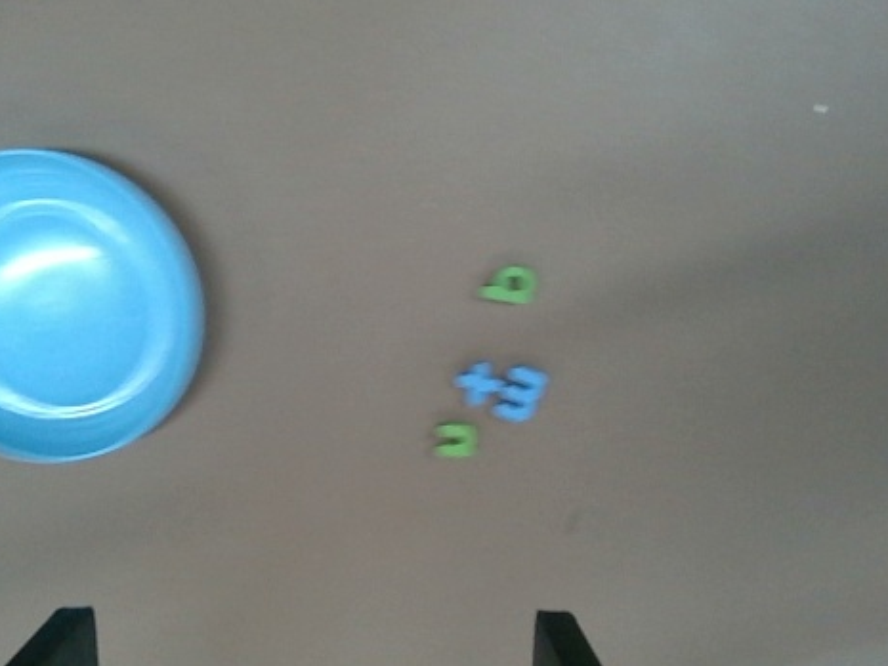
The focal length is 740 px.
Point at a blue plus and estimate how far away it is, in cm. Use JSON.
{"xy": [480, 382], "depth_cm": 50.4}
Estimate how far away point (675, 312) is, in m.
0.503
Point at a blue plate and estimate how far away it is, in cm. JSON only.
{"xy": [39, 296], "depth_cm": 48.2}
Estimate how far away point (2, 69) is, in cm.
45.4
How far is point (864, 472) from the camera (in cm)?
53.5
